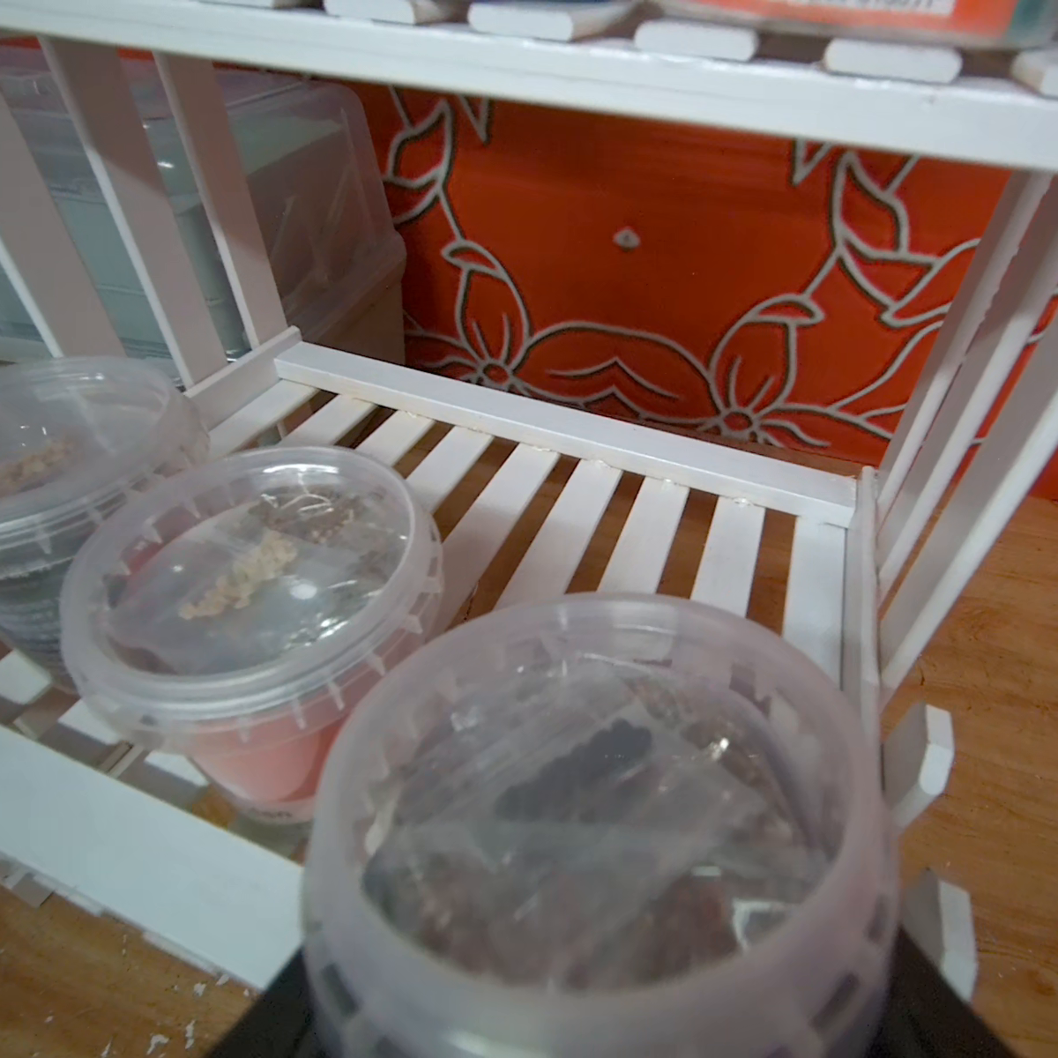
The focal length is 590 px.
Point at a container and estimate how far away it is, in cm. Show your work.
Position in the image: (255, 589)
Edge pixels: (156, 747), (346, 450)
Apparent size = sqrt((346 - 156)^2 + (747 - 450)^2) = 353 px
Actual size ≈ 6.9 cm
Depth = focal length * actual size / apparent size = 590 * 6.9 / 353 = 11.5 cm
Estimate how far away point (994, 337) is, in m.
0.153
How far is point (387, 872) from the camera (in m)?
0.066
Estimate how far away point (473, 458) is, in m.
0.261
